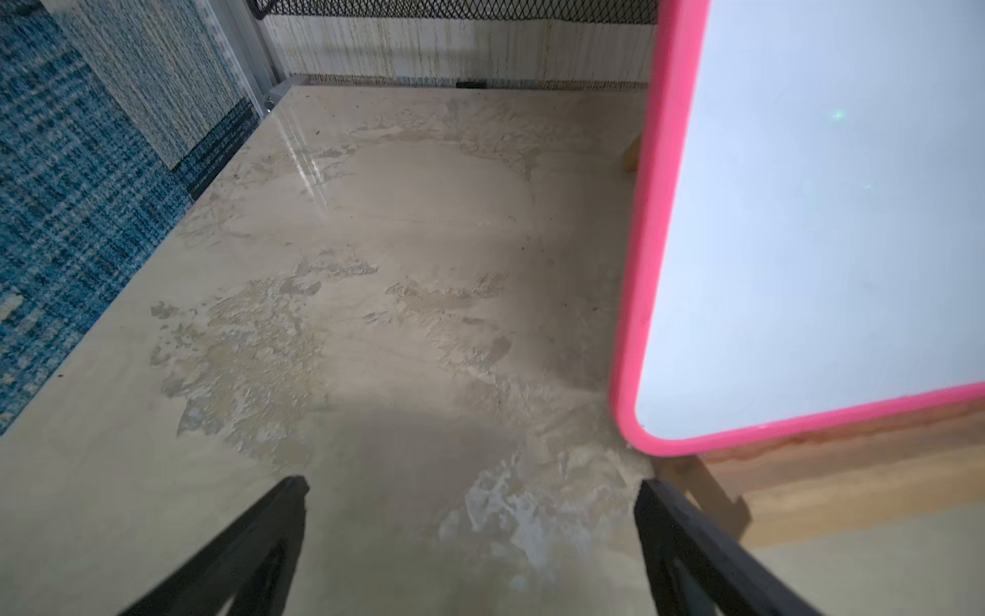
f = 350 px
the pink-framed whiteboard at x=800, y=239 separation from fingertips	9.9 centimeters
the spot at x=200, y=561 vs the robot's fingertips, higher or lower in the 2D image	lower
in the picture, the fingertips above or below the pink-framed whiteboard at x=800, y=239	below
